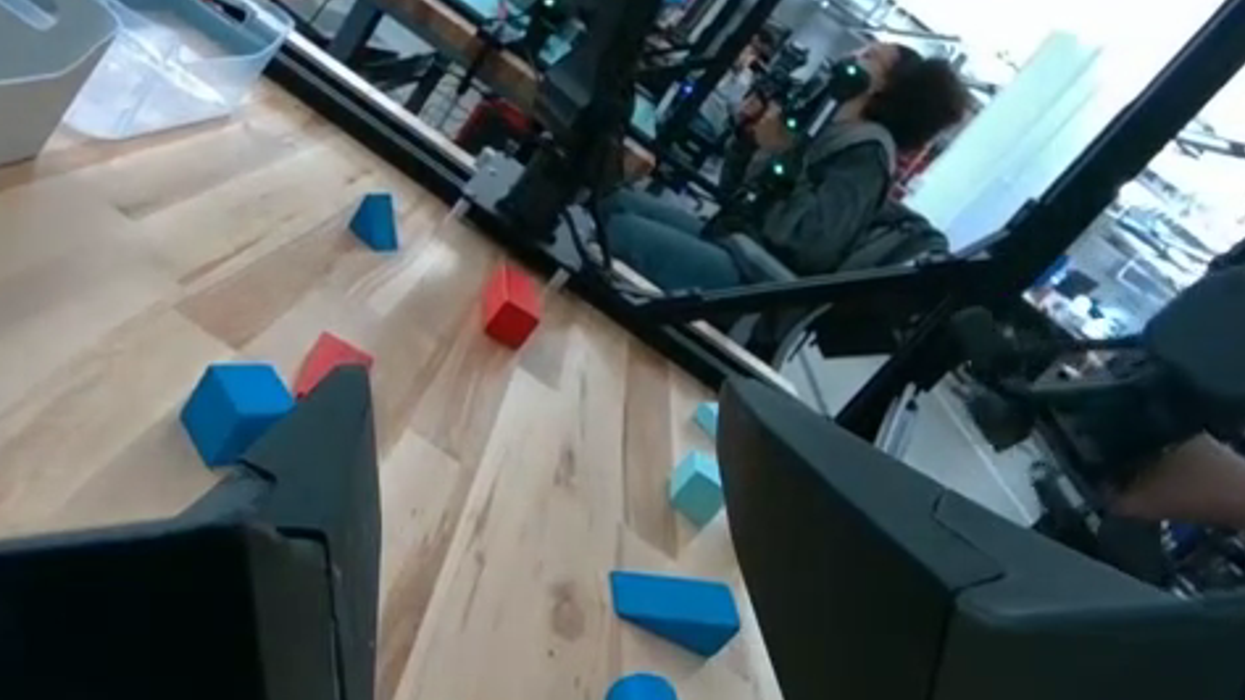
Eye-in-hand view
Before the grasp: does the blue block @ (683, 609) fit within a 1.6 centimetres grip aperture? (Y/N)
=> N
Give me the depth of the red block @ (514, 293). [centimetres] A rough figure will do. Write numbers in words.
=> Sixty-one centimetres
I want to know how far the light teal block @ (696, 480) is from the camera. [centimetres] A rough figure will do. Write numbers in words.
=> Fifty-five centimetres
How far away does the blue block @ (683, 609) sit from the point where this was shot in centimetres? A rough figure will do. Write numbers in words.
=> Forty-three centimetres
